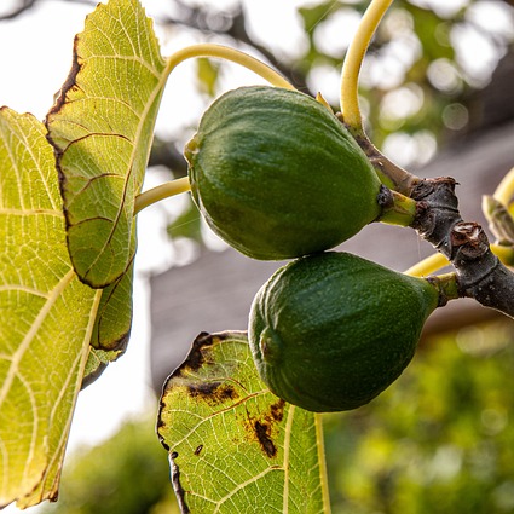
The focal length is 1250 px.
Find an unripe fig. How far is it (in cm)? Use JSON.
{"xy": [279, 173], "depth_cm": 26.5}
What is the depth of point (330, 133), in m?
0.273
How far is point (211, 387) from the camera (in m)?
0.310
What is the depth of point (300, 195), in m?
0.266
